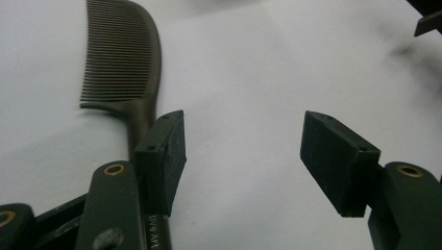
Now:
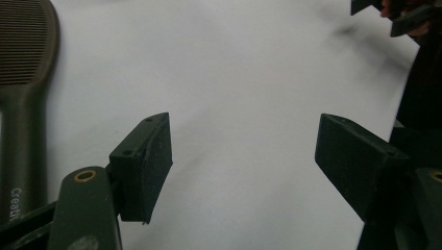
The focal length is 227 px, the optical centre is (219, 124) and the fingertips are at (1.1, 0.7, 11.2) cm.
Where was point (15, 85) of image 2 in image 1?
[134, 99]
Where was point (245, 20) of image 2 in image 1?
[310, 38]
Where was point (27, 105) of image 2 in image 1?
[144, 117]
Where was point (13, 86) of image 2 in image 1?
[133, 100]
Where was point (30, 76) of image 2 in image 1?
[143, 90]
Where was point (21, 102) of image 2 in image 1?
[140, 114]
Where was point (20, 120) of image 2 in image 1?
[142, 131]
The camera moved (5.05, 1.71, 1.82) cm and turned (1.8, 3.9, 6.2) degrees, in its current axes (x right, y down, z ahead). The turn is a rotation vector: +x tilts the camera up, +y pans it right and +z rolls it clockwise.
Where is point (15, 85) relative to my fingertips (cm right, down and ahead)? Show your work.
Match in image 1: (134, 99)
Lens distortion: small
Corrected for the turn = (134, 99) rotated by (-1.8, -3.9, -6.2) degrees = (114, 116)
Parallax in x = 114 − 15 = 99 px
Pixels from centre = 114 − 219 = -105 px
Depth = (focal length × move right − pixels from centre × move ahead) ÷ parallax = (227 × 5.05 − (-105) × 1.82) ÷ 99 = (1146.35 − (-191.1)) ÷ 99 = 1337.45 ÷ 99 = 13.5 cm
Right of the camera ≈ -12.3 cm
Down from the camera ≈ -2.3 cm
From the fingertips = (right, down, depth) − fingertips = (-12.3, -2.3, 13.5) − (1.1, 0.7, 11.2) = (-13.4, -3.0, 2.3) cm
Between the fingers? no
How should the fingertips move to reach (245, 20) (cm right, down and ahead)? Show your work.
Match in image 1: (310, 38)
Lens distortion: small
Corrected for the turn = (310, 38) rotated by (-1.8, -3.9, -6.2) degrees = (283, 40)
Parallax in x = 283 − 245 = 38 px
Pixels from centre = 283 − 219 = 64 px
Depth = (focal length × move right − pixels from centre × move ahead) ÷ parallax = (227 × 5.05 − 64 × 1.82) ÷ 38 = (1146.35 − 116.48) ÷ 38 = 1029.87 ÷ 38 = 27.1 cm
Right of the camera ≈ 3.1 cm
Down from the camera ≈ -12.6 cm
From the fingertips = (right, down, depth) − fingertips = (3.1, -12.6, 27.1) − (1.1, 0.7, 11.2) = (2.0, -13.3, 15.9) cm
Between the fingers? no
